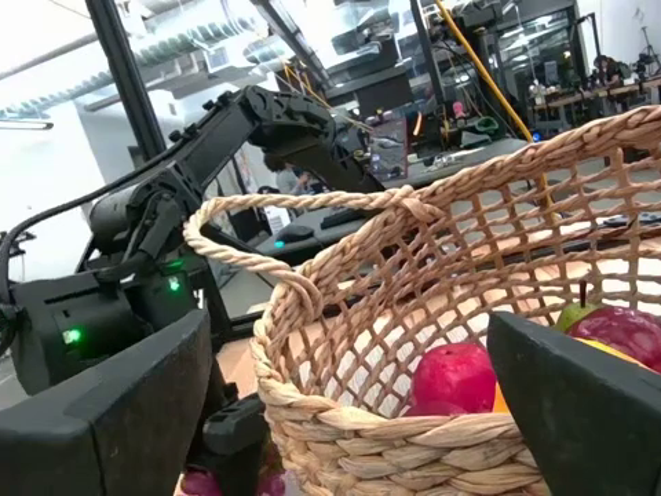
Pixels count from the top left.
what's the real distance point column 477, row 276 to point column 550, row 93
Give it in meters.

Approximately 5.459 meters.

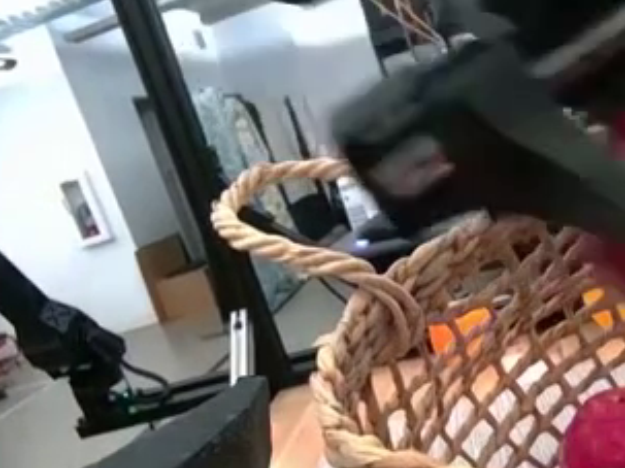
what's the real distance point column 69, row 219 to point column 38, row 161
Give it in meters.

Approximately 0.486 meters.

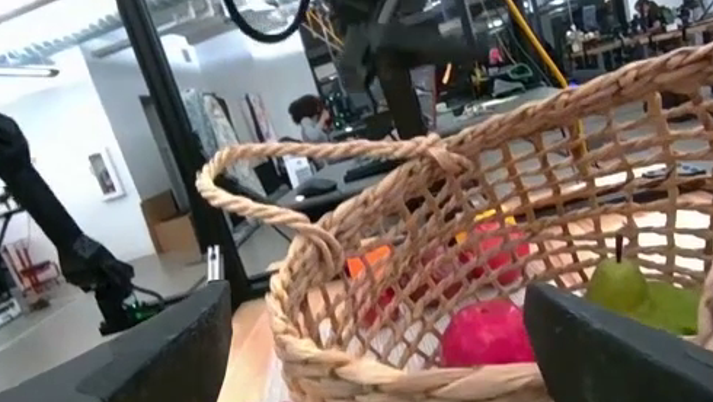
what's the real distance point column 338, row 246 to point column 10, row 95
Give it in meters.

Approximately 6.158 meters.

